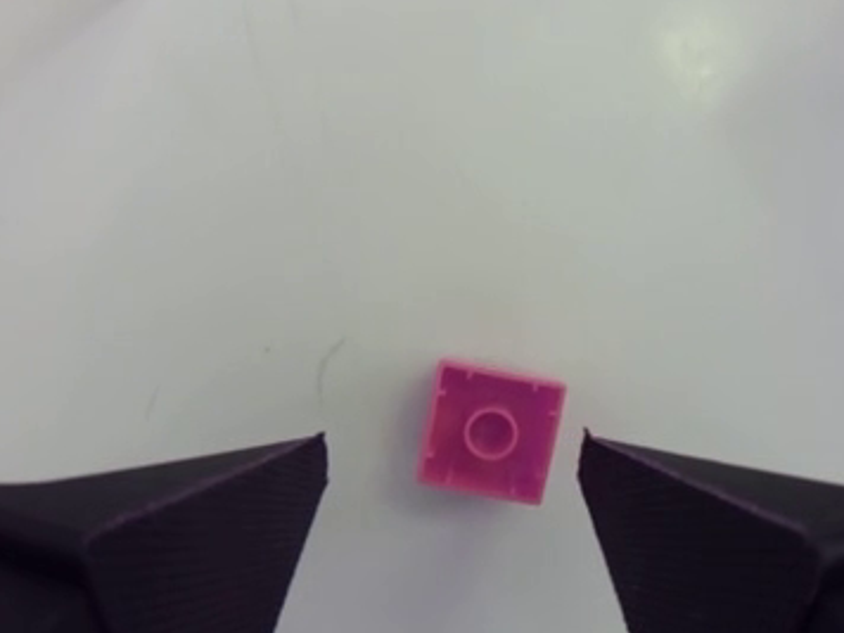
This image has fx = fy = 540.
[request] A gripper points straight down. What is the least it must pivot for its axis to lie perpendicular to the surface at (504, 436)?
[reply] 3 deg.
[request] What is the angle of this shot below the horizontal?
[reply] 83 deg.
